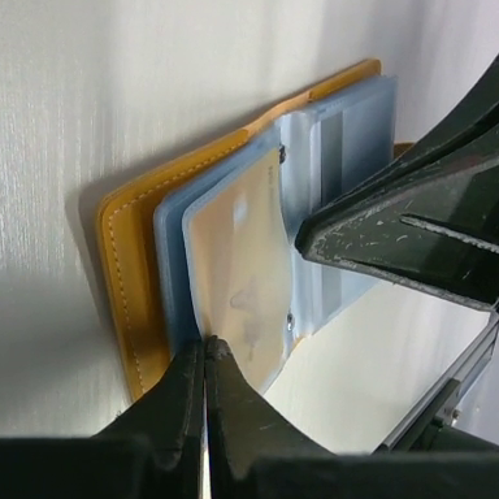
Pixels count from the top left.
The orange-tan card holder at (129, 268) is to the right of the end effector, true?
No.
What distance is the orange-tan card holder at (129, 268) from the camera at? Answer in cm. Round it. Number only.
13
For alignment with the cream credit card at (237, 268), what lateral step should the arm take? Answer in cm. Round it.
right 1
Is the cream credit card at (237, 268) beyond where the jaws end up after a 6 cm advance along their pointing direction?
No.
